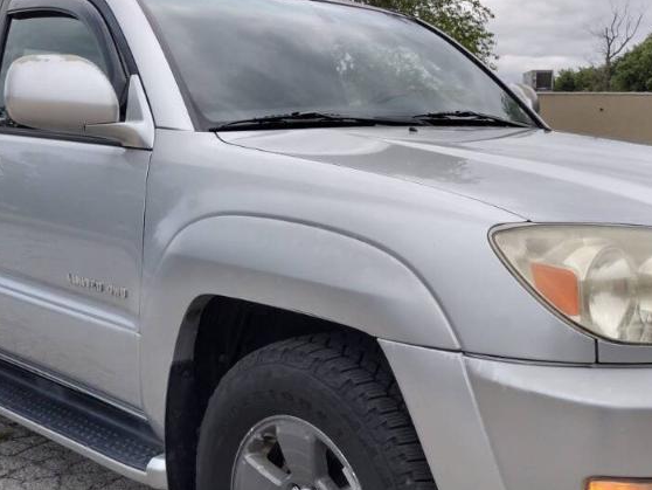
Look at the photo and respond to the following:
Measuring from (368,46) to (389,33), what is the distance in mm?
251

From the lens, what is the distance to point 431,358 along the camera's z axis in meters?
1.87

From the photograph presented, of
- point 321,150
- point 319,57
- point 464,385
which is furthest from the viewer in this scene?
point 319,57

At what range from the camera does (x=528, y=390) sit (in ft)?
5.78

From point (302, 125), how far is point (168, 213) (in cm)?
49

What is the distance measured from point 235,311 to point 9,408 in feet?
3.57

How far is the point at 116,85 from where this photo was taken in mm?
2869

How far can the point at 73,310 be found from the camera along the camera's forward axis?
287 centimetres

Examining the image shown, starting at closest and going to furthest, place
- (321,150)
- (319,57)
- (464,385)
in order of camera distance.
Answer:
(464,385), (321,150), (319,57)

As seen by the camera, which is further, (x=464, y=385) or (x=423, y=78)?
(x=423, y=78)

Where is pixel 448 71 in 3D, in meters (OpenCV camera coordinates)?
(0.44, -0.62, 3.57)

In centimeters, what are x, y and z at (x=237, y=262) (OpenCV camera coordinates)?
(-20, 4, 226)

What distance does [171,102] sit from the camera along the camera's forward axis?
8.77ft

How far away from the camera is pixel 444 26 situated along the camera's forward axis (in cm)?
2128

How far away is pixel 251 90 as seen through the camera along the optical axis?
2.83 meters

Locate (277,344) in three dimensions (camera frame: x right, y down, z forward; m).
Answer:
(-0.11, 0.23, 2.25)

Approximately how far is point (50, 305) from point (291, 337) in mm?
944

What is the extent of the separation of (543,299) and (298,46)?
1.56 m

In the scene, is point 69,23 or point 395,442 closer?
point 395,442

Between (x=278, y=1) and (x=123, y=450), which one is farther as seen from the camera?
(x=278, y=1)

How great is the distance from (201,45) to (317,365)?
120 cm

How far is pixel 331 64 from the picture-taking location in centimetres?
312

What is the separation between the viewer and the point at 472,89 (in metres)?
3.57
